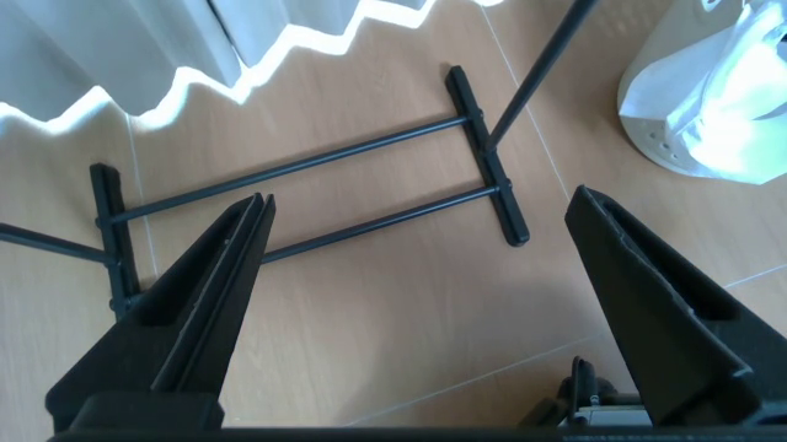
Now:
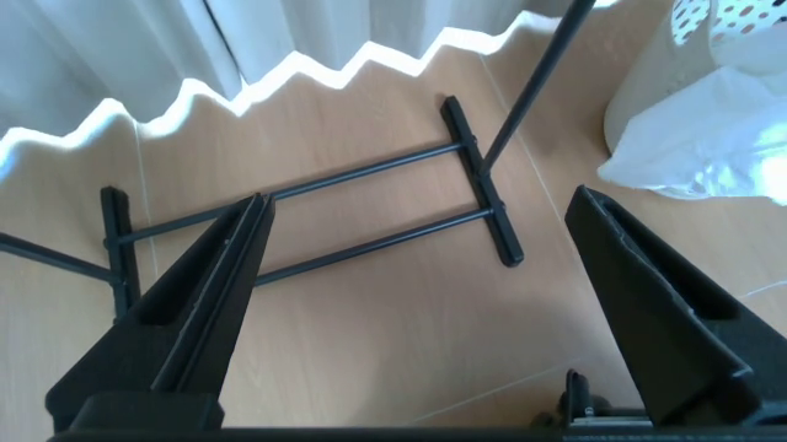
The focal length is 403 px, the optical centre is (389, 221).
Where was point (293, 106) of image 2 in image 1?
[289, 76]
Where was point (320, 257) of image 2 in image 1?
[319, 236]
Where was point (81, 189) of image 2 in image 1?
[70, 166]
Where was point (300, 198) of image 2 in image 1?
[298, 175]
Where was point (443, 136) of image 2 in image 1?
[447, 109]
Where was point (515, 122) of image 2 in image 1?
[525, 96]
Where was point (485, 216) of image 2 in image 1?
[490, 194]
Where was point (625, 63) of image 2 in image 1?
[642, 29]
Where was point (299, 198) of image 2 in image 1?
[297, 175]
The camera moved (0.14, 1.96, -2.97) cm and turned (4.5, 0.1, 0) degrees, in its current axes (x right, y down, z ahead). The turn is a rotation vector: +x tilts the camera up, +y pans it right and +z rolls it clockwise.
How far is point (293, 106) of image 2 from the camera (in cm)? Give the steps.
Same point in image 1: (289, 76)
Lens distortion: small
Corrected for the turn = (289, 76) rotated by (-4.5, -0.1, 0) degrees = (291, 111)
Disparity in y = 111 - 106 = 5 px, too small to triangulate
Estimated depth: about 93.5 cm
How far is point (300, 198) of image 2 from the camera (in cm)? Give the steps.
Same point in image 1: (298, 175)
Lens distortion: small
Corrected for the turn = (298, 175) rotated by (-4.5, -0.1, 0) degrees = (298, 207)
Disparity in y = 207 - 198 = 9 px, too small to triangulate
Estimated depth: about 86.5 cm
